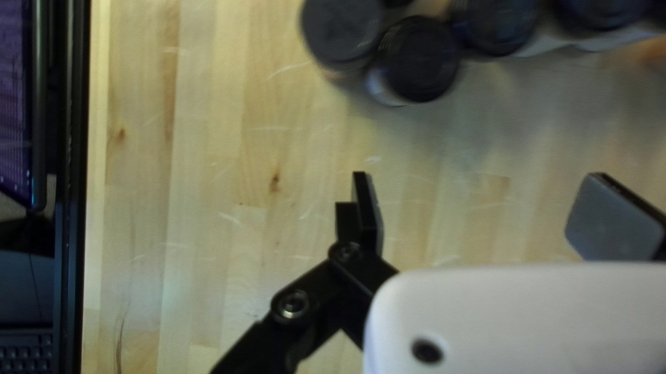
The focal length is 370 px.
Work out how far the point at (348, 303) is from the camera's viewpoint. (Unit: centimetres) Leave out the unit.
10.4
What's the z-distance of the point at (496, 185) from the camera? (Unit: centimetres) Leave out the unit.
30.5
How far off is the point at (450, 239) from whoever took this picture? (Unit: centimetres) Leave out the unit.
31.4
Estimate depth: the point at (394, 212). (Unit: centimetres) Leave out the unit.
31.1
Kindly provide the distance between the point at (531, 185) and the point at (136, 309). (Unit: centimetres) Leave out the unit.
36.2
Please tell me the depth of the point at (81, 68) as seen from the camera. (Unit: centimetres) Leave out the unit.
29.7
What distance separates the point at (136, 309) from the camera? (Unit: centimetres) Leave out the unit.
33.2
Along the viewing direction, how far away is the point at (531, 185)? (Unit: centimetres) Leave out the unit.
30.4
